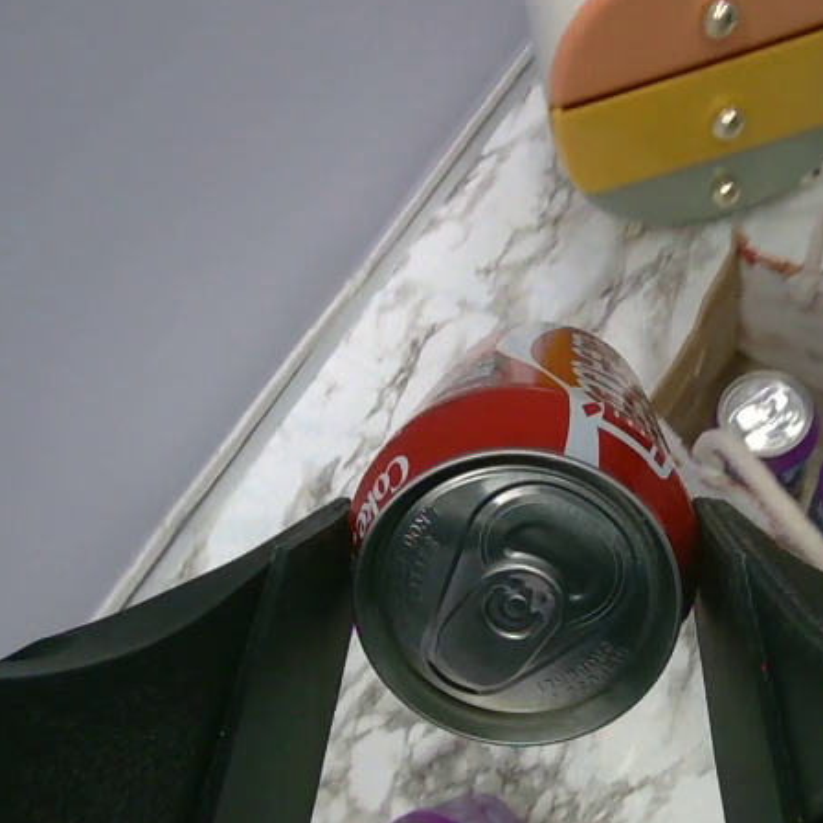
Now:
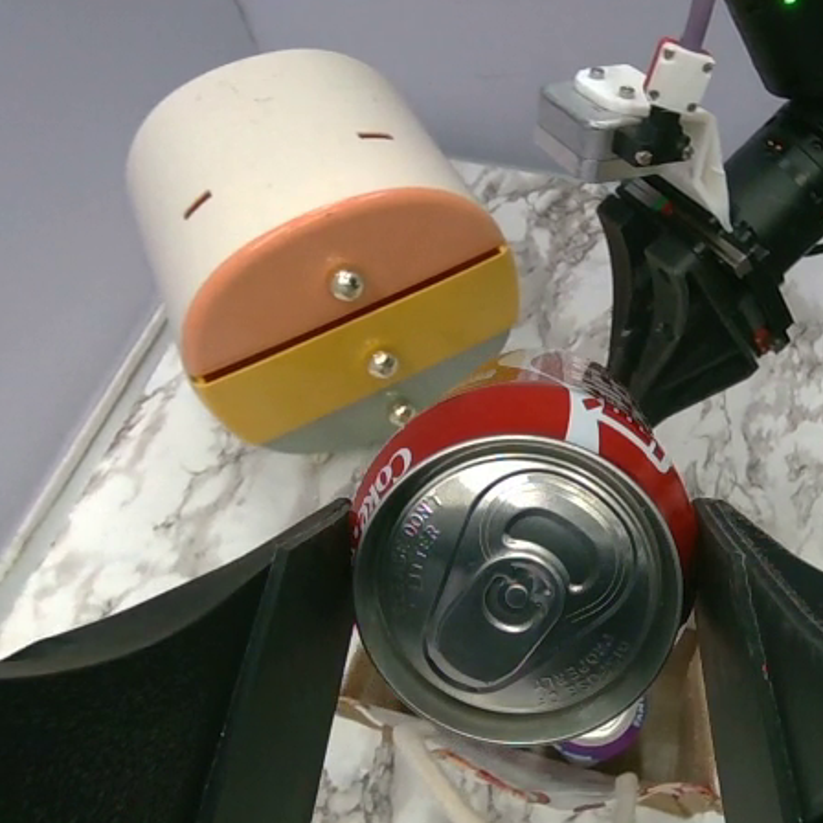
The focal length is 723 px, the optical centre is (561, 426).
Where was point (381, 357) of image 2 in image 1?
[729, 115]
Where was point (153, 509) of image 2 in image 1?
[477, 255]
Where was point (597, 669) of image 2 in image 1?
moved
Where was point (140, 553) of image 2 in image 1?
[462, 291]
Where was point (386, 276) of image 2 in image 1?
[760, 17]
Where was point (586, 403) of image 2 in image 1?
moved
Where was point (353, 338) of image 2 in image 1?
[710, 88]
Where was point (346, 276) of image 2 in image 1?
[722, 9]
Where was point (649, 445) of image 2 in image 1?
moved
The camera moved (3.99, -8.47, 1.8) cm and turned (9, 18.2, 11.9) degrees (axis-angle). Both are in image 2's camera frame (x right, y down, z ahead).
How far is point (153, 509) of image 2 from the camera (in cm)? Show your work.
Match in image 1: (477, 255)
Lens distortion: small
Without the rotation = (477, 255) rotated by (-9, -18.2, -11.9) degrees = (207, 408)
Disparity in y = 408 - 509 = -101 px
Pixels from centre = 408 - 426 = -18 px
Depth = (focal length * move down - pixels from centre * move ahead) / disparity = (723 * (-8.47) - (-18) * 1.8) / (-101) = (-6123.81 - (-32.4)) / (-101) = -6091.41 / (-101) = 60.3 cm
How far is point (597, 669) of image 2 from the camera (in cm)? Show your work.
Match in image 1: it moved, so can't triangulate
Depth by eye ~ 11.9 cm
